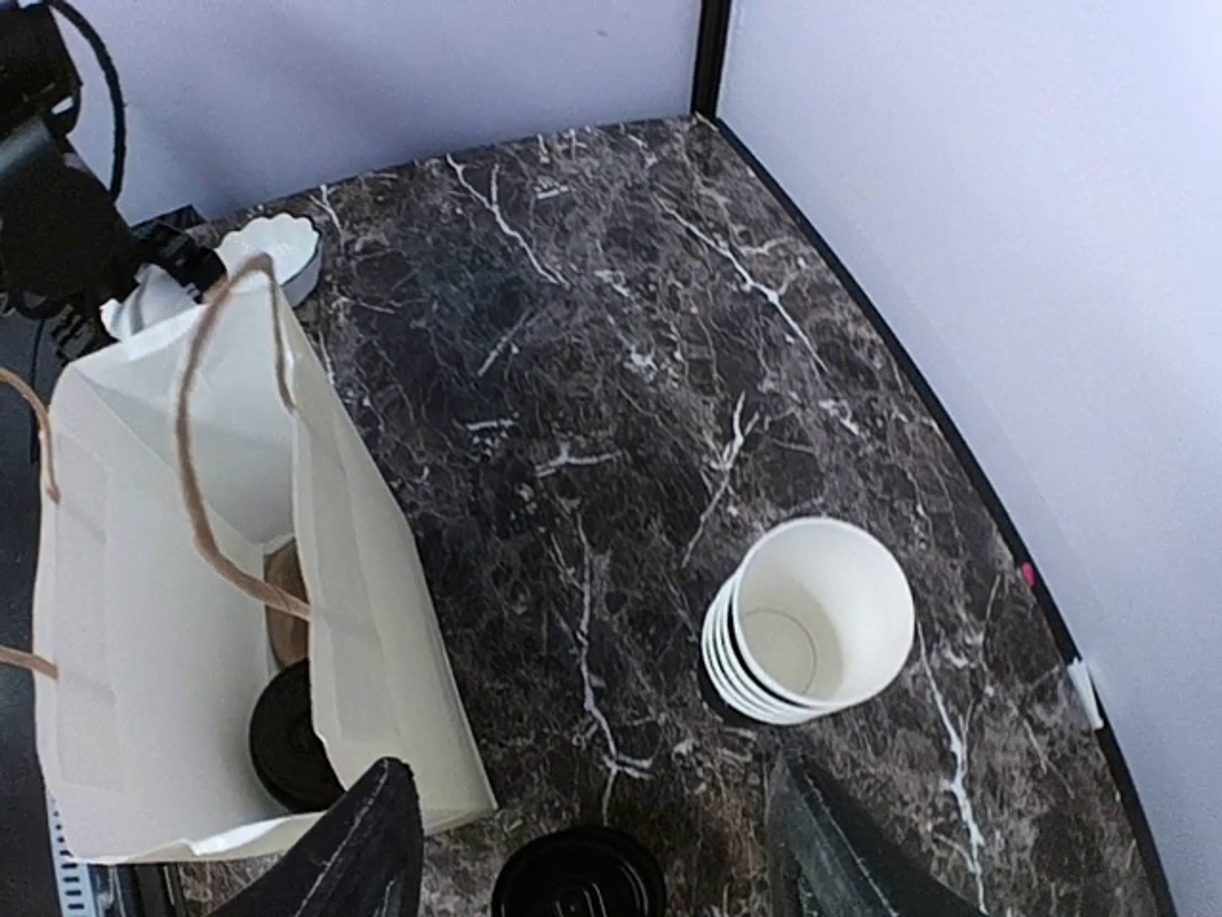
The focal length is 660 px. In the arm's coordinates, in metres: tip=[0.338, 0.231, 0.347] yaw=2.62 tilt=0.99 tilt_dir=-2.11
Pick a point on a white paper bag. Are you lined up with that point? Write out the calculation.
White paper bag: pixel (155, 644)
Going straight down, the gripper lands at: (577, 811)
Error right in the picture ≈ -0.202 m
Error up in the picture ≈ 0.052 m
Picture right, in the arm's axes = (cos(yaw), sin(yaw)) = (cos(2.62), sin(2.62)) = (-0.867, 0.498)
Picture up, in the arm's axes = (-sin(yaw), cos(yaw)) = (-0.498, -0.867)
Move = error right · picture right + error up · picture up = -0.202 · (-0.867, 0.498) + 0.052 · (-0.498, -0.867) = (0.149, -0.146) m
Goal = tip + move = (0.338, 0.231) + (0.149, -0.146) = (0.487, 0.085) m
Length of the move = √(0.149² + (-0.146)²) = 0.209 m
Lined up (within 0.02 m)? 0.209 ≥ 0.02, so no
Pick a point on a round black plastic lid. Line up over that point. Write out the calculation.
Round black plastic lid: pixel (587, 870)
Going straight down, the gripper lands at: (577, 811)
Error right in the picture ≈ 0.005 m
Error up in the picture ≈ -0.034 m
Picture right, in the arm's axes = (cos(yaw), sin(yaw)) = (cos(2.62), sin(2.62)) = (-0.867, 0.498)
Picture up, in the arm's axes = (-sin(yaw), cos(yaw)) = (-0.498, -0.867)
Move = error right · picture right + error up · picture up = 0.005 · (-0.867, 0.498) + (-0.034) · (-0.498, -0.867) = (0.013, 0.032) m
Goal = tip + move = (0.338, 0.231) + (0.013, 0.032) = (0.351, 0.263) m
Length of the move = √(0.013² + 0.032²) = 0.035 m
Lined up before moving (within 0.02 m)? 0.035 ≥ 0.02, so no
